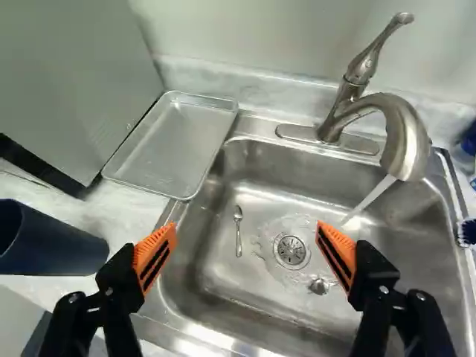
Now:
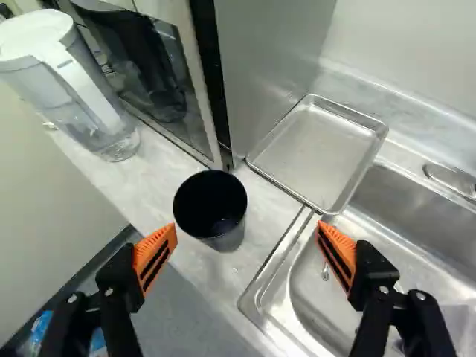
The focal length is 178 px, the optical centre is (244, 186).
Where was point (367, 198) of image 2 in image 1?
[251, 170]
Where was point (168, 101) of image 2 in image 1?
out of view
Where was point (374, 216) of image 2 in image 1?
[266, 184]
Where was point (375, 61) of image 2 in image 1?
[201, 47]
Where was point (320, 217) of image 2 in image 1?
[186, 204]
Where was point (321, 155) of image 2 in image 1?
[185, 146]
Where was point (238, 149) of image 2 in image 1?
[73, 167]
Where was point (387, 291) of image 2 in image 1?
on the gripper
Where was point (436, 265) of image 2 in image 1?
[325, 207]
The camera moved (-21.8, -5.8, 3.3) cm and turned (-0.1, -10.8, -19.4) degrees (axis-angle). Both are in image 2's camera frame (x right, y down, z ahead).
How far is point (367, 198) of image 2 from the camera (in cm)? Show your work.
In image 1: (251, 170)
Lens distortion: small
Corrected for the turn = (251, 170) rotated by (0.1, 10.8, 19.4) degrees = (290, 178)
Disparity in x = 290 - 367 = -77 px
Pixels from centre = 290 - 244 = 46 px
Depth = (focal length * move right - pixels from centre * move ahead) / disparity = (178 * (-21.8) - 46 * 3.3) / (-77) = (-3880.4 - 151.8) / (-77) = -4032.2 / (-77) = 52.4 cm
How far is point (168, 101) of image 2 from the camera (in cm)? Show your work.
In image 1: out of view, so can't triangulate
Estimated depth ≈ 29.5 cm
